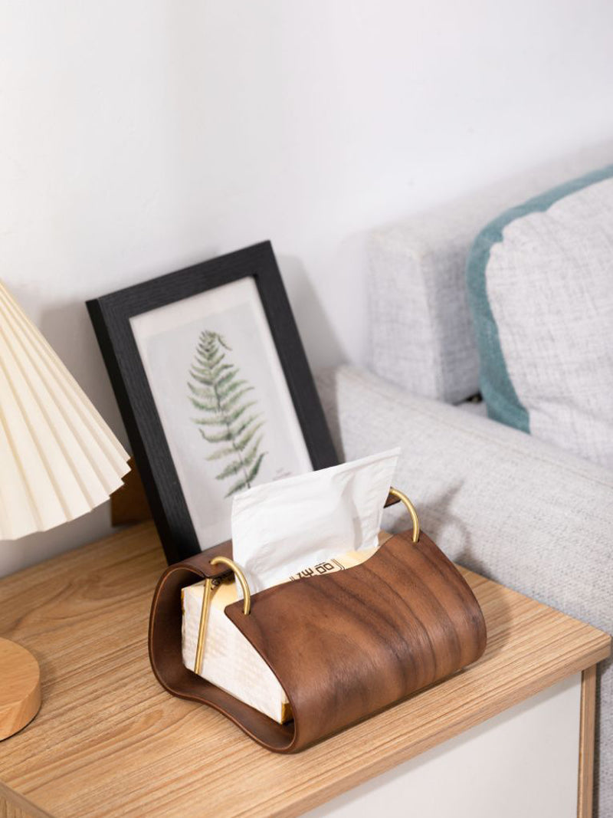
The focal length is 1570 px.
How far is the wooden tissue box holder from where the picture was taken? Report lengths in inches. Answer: Roughly 37.7 inches.
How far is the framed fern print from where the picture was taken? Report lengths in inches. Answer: Roughly 46.0 inches.
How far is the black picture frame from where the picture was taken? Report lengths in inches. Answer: Roughly 44.5 inches.
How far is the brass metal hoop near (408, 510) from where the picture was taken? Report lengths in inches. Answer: Roughly 42.4 inches.
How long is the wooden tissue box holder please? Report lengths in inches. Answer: Roughly 8.2 inches.
